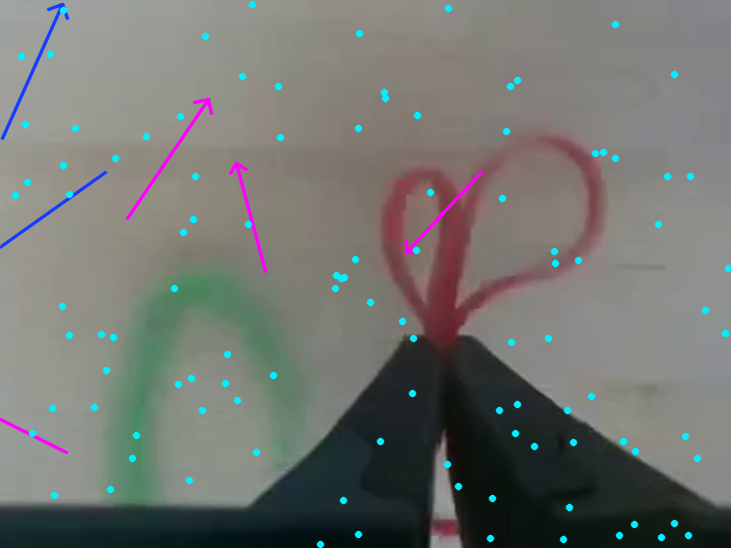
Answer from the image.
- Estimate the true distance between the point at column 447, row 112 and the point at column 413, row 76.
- about 9 mm
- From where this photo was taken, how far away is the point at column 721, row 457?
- about 146 mm
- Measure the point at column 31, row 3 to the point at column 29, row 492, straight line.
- about 93 mm
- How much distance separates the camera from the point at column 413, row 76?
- about 112 mm
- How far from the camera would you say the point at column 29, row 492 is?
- about 133 mm
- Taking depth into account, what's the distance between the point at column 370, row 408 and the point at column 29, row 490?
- about 92 mm
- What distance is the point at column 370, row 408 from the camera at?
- about 77 mm
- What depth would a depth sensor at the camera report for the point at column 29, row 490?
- about 133 mm
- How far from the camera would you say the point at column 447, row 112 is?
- about 115 mm
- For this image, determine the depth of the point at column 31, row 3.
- about 103 mm
